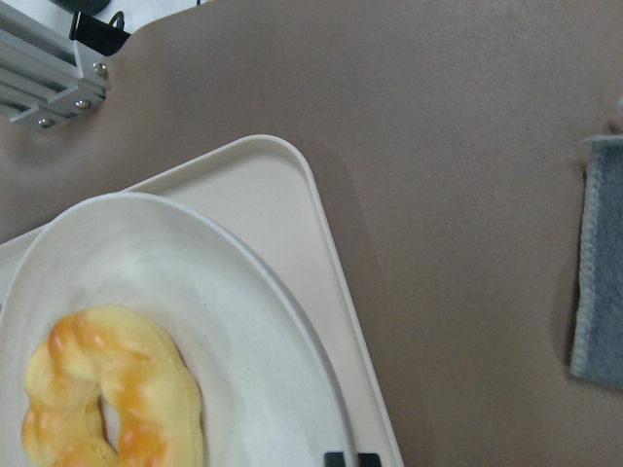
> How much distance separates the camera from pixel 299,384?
18.7 centimeters or so.
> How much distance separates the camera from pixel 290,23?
26.5 centimeters or so.
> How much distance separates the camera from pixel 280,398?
19.5 centimeters or so.
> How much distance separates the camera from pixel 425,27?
23.9 centimeters or so.
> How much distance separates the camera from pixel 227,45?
27.8 centimeters or so.
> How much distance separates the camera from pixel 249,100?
27.1 centimeters or so.
